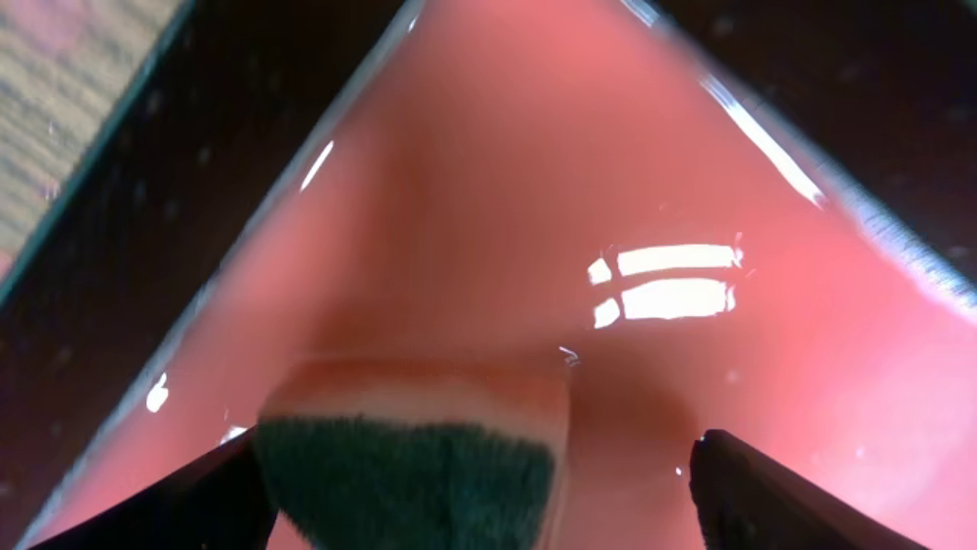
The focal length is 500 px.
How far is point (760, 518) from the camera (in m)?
0.073
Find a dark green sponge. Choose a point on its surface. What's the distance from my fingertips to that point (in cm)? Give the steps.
Where the fingertips would meet: at (485, 451), depth ~ 9.5 cm
Dark green sponge: at (382, 486), depth ~ 8.1 cm
Forward = object depth - fingertip depth = 8.1 - 9.5 = -1.4 cm
Right of the fingertips ~ -1.7 cm
Down from the fingertips ~ 0.1 cm
Total distance = sqrt(forward**2 + right**2 + down**2) = sqrt((-1.4)**2 + (-1.7)**2 + 0.1**2) = 2.2 cm
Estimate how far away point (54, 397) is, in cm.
8.1
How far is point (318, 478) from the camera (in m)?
0.082
